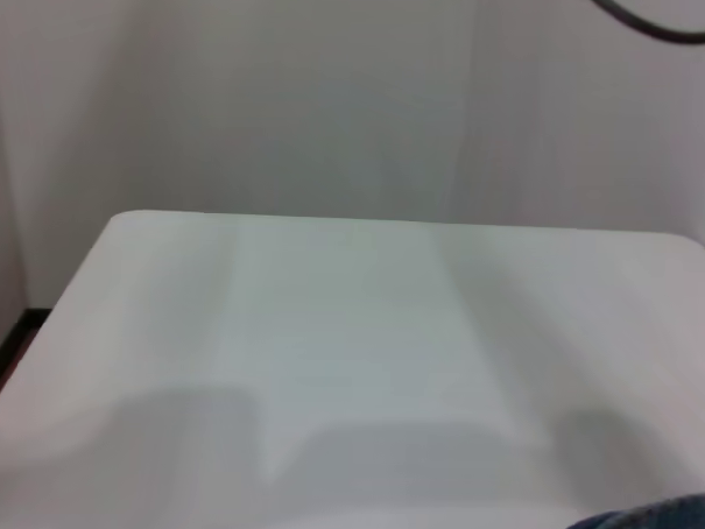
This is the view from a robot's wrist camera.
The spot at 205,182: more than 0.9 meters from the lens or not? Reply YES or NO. YES
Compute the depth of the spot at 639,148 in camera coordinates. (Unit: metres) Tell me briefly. Relative to the camera, the spot at 639,148 sits at a depth of 0.80 meters.
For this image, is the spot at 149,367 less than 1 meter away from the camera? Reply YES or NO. YES
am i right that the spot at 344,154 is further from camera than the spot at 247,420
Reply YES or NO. YES
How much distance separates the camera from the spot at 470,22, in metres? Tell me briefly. The z-distance from the camera to the spot at 470,22 is 1.30 meters.
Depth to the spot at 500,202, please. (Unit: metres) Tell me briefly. The spot at 500,202 sits 1.24 meters from the camera.
